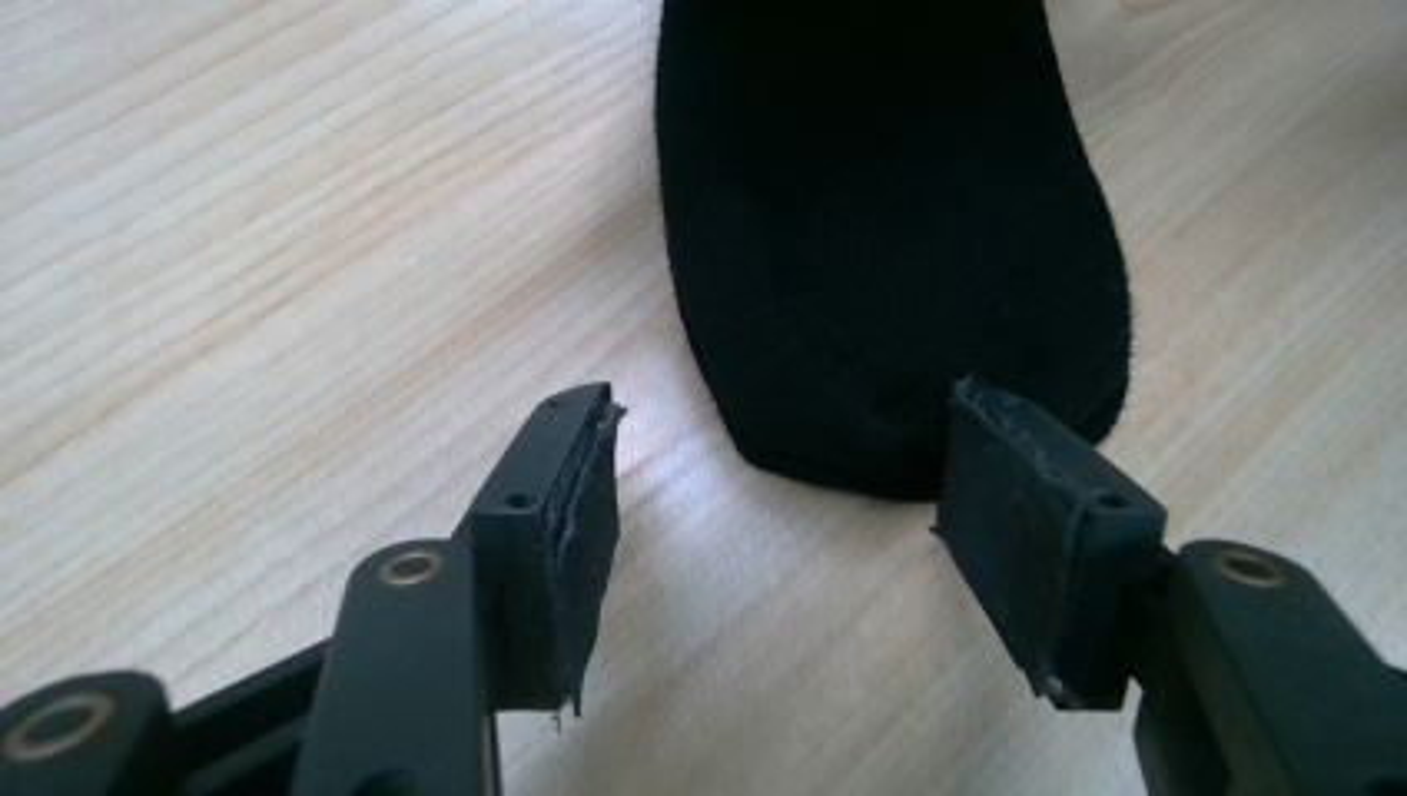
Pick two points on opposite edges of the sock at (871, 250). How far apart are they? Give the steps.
Physical span ≈ 8.4 cm
Edges: (668, 250), (1116, 250)
Span in the image = 1116 - 668 = 448 px
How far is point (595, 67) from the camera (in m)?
0.156
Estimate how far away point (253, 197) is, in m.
0.143
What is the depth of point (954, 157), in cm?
13.4
